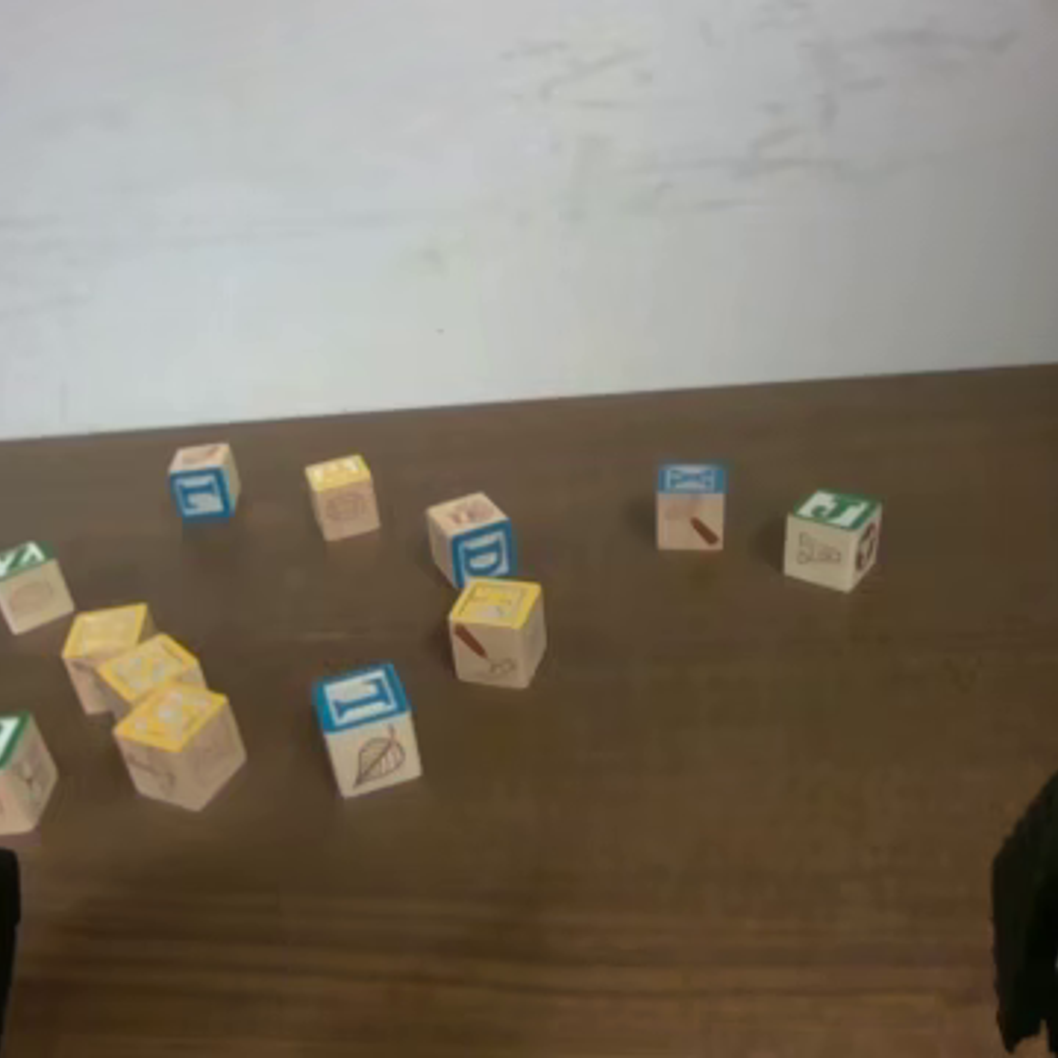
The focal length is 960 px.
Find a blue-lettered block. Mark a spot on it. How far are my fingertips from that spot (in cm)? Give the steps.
Where the fingertips would meet: at (453, 876), depth: about 9.5 cm
Blue-lettered block: at (207, 483), depth: about 53.1 cm
Forward = object depth - fingertip depth = 53.1 - 9.5 = 43.6 cm
Right of the fingertips: about -13.8 cm
Down from the fingertips: about -5.8 cm
Distance = sqrt(forward^2 + right^2 + down^2) = sqrt(43.6^2 + (-13.8)^2 + (-5.8)^2) = 46.1 cm
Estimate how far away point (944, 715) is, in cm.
34.2
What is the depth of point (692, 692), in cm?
36.9
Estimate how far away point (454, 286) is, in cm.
60.3
